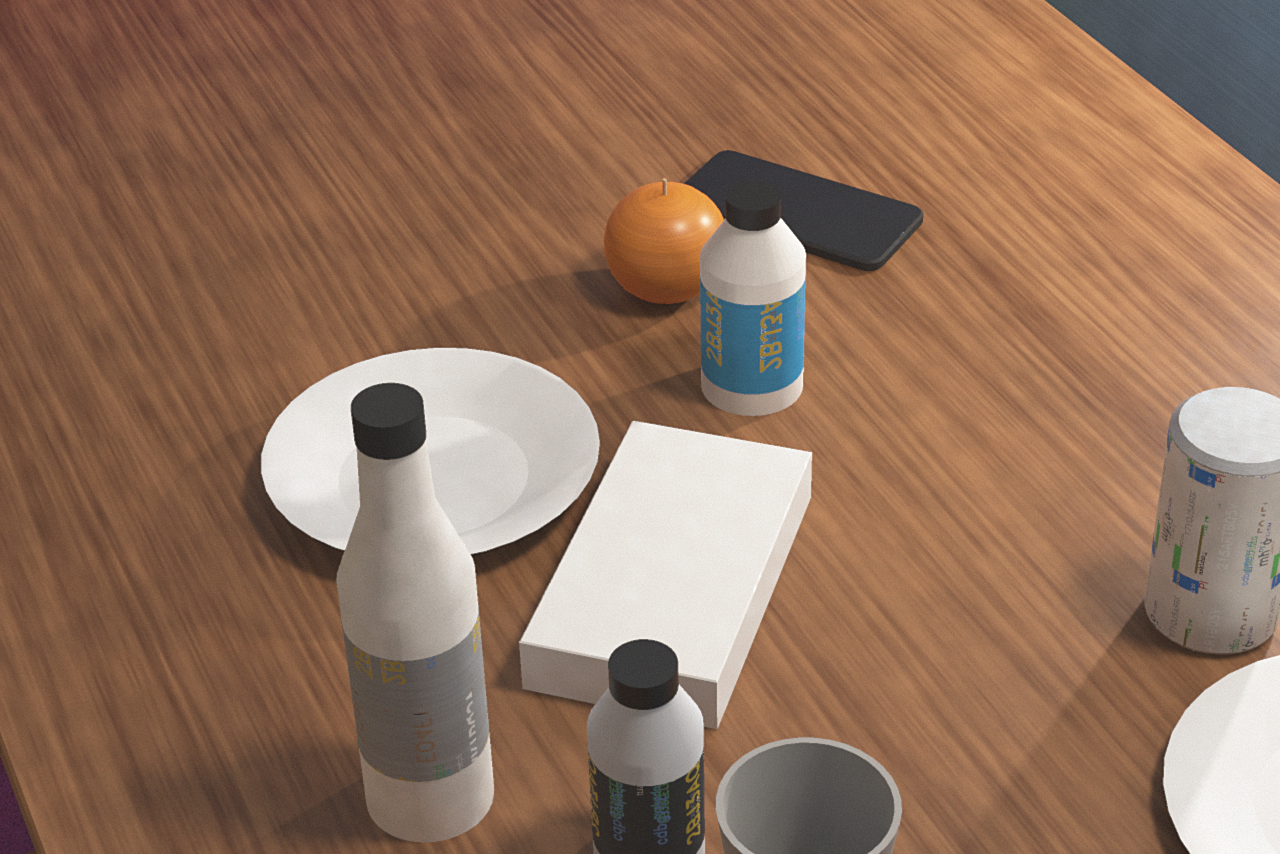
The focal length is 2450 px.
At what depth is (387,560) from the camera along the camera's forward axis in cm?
103.0

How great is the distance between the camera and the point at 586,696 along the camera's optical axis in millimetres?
1189

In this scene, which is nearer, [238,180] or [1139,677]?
[1139,677]

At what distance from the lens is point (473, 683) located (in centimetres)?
108.3

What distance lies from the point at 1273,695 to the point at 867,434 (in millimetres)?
283

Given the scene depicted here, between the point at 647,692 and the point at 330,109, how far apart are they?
72.0cm

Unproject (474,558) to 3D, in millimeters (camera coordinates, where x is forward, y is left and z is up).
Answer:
(1278, 86, -69)

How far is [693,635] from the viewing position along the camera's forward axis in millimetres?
1180

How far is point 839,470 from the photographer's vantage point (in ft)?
4.354

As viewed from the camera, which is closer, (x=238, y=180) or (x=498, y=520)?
(x=498, y=520)

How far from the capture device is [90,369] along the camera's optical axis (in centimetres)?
141.6

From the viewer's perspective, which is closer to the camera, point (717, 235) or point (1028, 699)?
point (1028, 699)

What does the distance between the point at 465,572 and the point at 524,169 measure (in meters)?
0.569

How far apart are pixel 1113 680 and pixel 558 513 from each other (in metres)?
0.294

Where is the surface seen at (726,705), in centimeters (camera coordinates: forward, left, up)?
(118.6, -4.2, -13.5)

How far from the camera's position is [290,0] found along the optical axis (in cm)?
175.9

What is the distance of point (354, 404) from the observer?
3.296 ft
